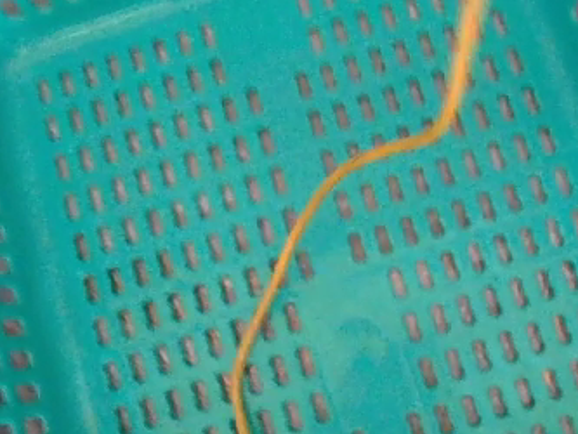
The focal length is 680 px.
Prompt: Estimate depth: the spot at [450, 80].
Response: 0.232 metres

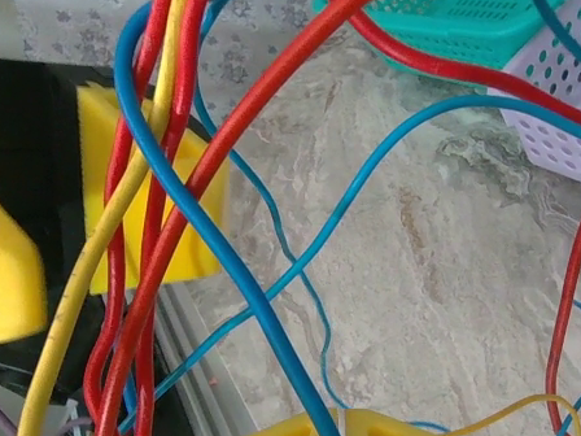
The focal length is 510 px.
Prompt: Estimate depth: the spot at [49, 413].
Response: 0.539 metres

